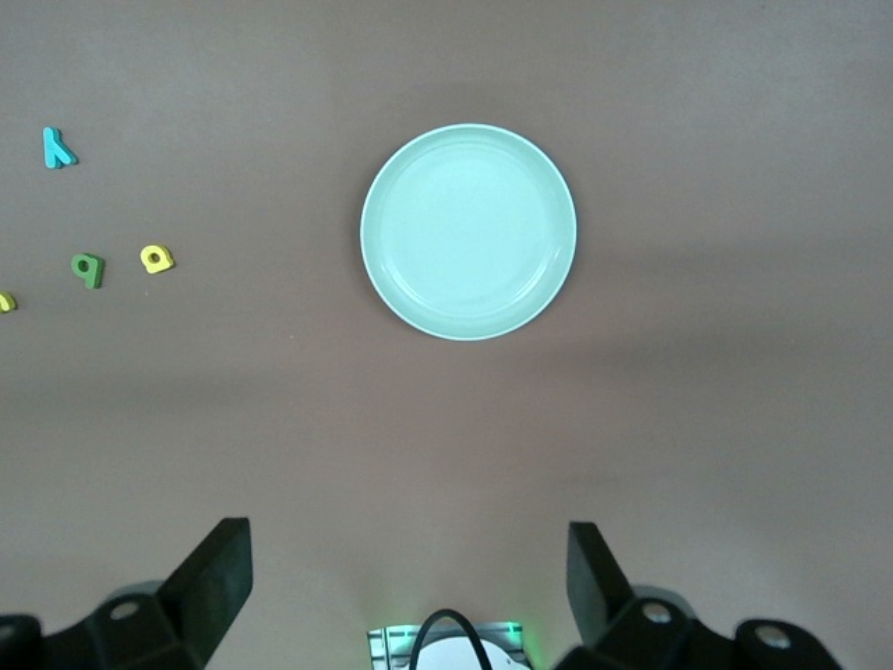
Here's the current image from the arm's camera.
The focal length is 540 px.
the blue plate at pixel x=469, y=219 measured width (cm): 19.8
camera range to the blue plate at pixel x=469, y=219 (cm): 51.0
